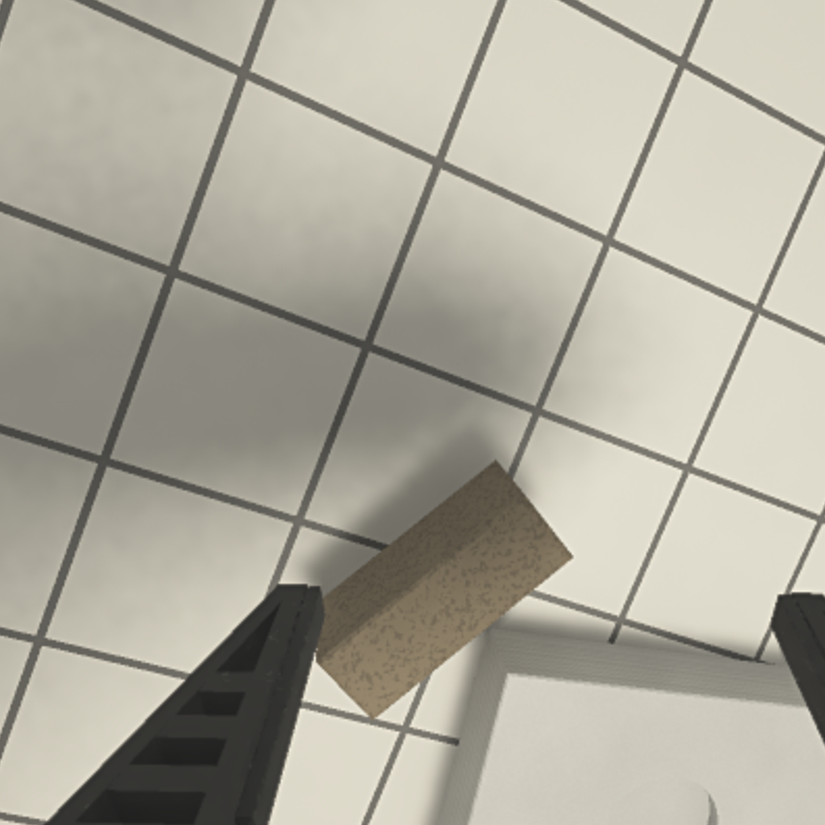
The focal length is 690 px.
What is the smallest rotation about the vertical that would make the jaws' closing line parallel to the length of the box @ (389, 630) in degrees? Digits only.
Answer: 37
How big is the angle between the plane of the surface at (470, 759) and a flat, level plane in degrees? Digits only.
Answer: 90
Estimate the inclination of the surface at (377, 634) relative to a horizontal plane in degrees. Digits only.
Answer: 1
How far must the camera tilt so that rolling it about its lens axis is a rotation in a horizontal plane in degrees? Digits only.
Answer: 14
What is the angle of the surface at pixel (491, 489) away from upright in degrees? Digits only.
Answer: 0
